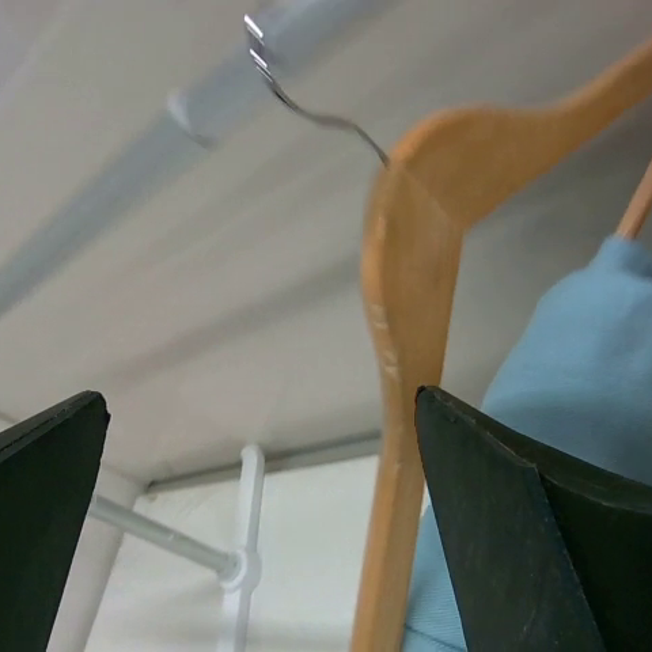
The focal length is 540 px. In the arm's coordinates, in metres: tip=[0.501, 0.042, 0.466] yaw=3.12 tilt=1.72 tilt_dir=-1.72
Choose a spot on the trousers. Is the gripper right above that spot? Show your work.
Trousers: at (582, 367)
Going straight down, the gripper lands: right of the image
Error right in the image ≈ 0.072 m (measured in the arm's xy plane; from this camera angle, the point appears left of the landing spot)
Error up in the image ≈ 0.069 m
Image right, in the arm's axes = (cos(yaw), sin(yaw)) = (cos(3.12), sin(3.12)) = (-1.000, 0.022)
Image up, in the arm's axes = (-sin(yaw), cos(yaw)) = (-0.022, -1.000)
Move = error right × image right + error up × image up = 0.072 × (-1.000, 0.022) + 0.069 × (-0.022, -1.000) = (-0.074, -0.067) m
Target = tip + move = (0.501, 0.042) + (-0.074, -0.067) = (0.427, -0.025) m
Distance to move = √((-0.074)² + (-0.067)²) = 0.100 m
Lined up (within 0.02 m)? 0.100 ≥ 0.02, so no
